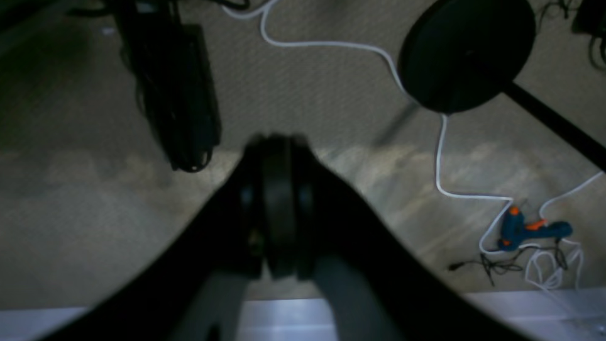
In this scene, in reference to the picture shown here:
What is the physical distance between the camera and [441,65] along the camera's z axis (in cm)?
51.8

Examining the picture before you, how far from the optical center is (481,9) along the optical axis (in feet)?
1.56

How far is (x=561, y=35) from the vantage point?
1.704 feet

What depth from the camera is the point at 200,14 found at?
0.43 m

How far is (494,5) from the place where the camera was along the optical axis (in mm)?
474
